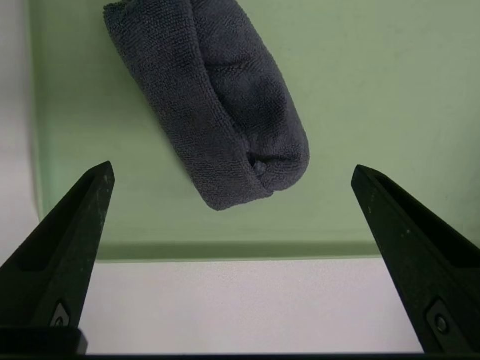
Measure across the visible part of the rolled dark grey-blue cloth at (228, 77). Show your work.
Real span ≈ 6.2 cm
Edge pixels: (158, 119), (270, 54)
Apparent span = √((270 − 158)² + (119 − 54)²) = 129 px
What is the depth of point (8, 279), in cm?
7.1
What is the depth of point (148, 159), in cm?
19.8
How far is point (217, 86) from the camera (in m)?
0.143
